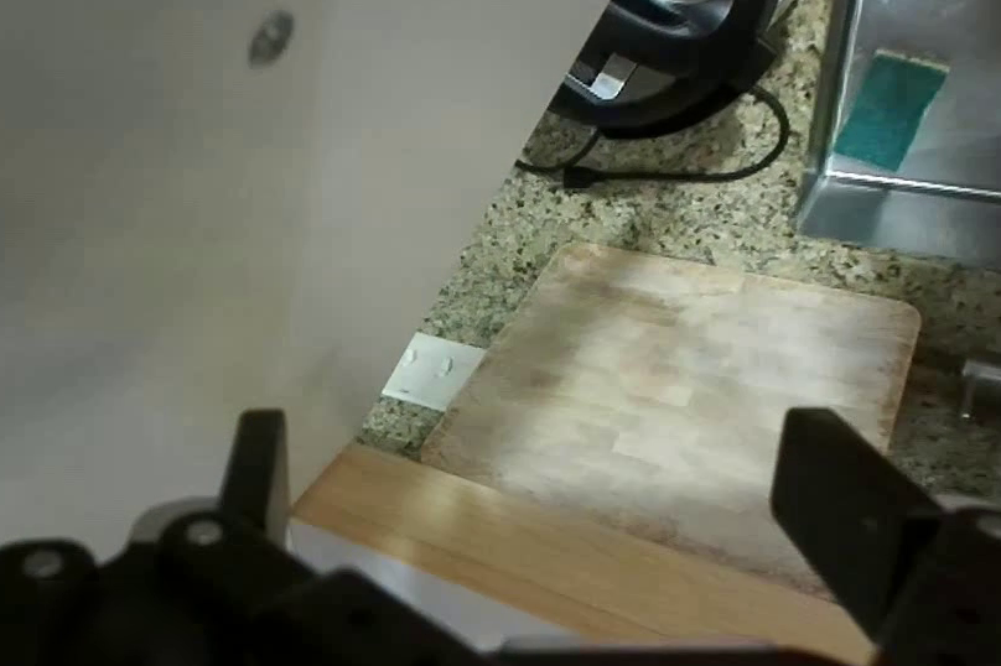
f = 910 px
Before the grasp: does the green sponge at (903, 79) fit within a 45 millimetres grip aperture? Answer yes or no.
no
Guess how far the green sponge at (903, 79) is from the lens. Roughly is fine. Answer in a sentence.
The depth is 934 millimetres.
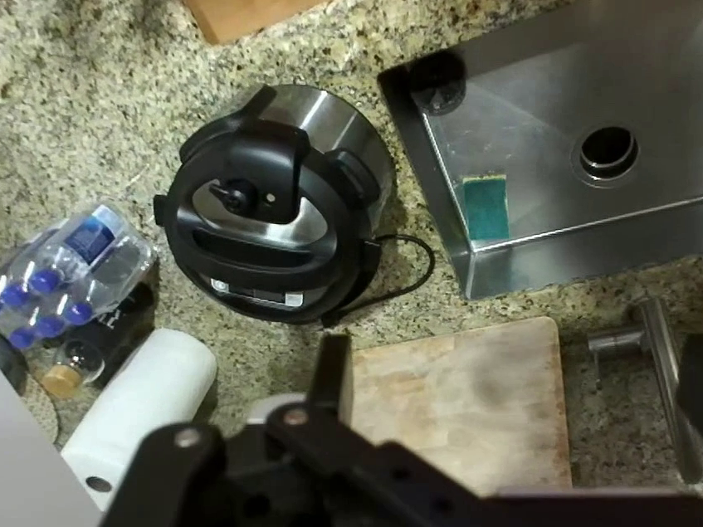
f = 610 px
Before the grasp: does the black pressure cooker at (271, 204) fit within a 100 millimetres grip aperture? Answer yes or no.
no
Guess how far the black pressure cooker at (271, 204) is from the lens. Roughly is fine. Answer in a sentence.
The depth is 620 millimetres.
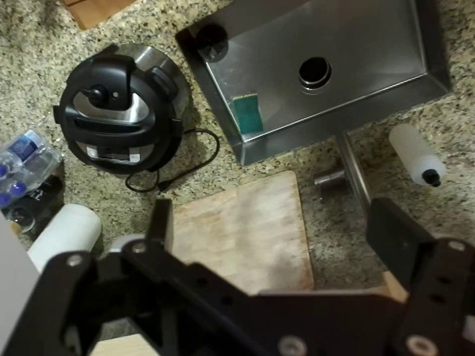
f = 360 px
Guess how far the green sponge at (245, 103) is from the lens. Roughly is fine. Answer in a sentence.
The depth is 1048 millimetres.
